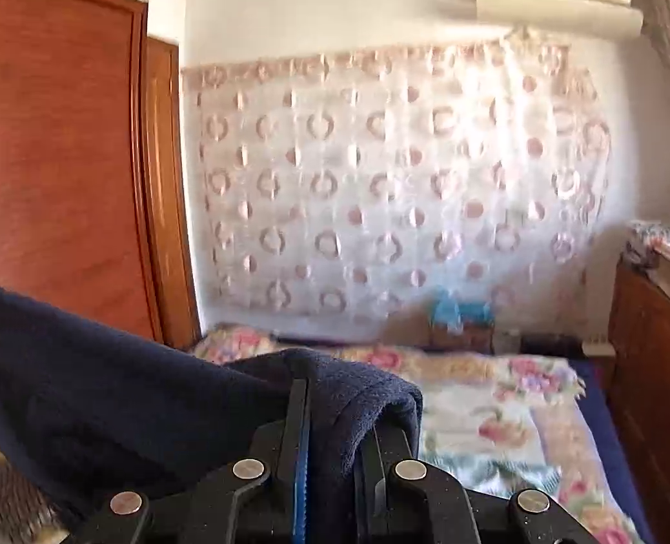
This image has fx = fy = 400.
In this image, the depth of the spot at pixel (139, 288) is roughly 153cm.
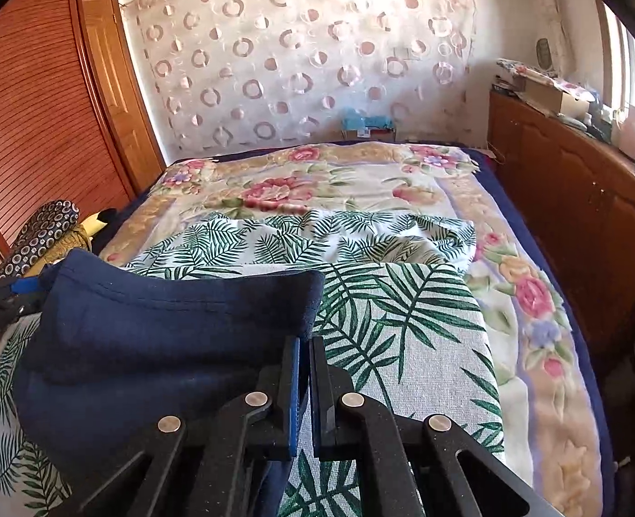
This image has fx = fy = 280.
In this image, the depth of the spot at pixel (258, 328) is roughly 13cm.
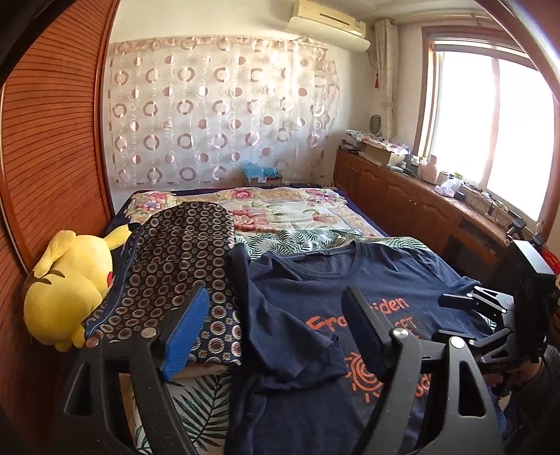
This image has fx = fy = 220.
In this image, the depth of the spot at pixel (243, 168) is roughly 192cm.
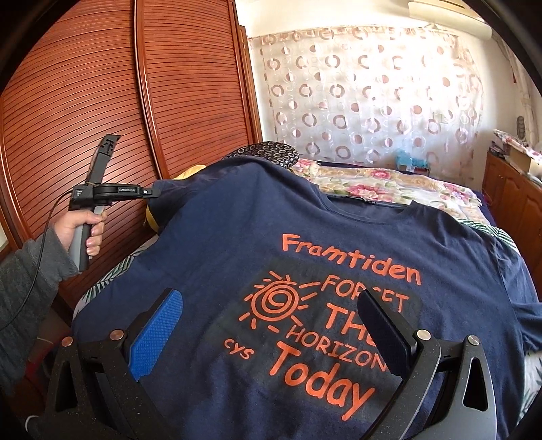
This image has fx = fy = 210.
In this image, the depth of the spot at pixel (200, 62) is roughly 77cm.
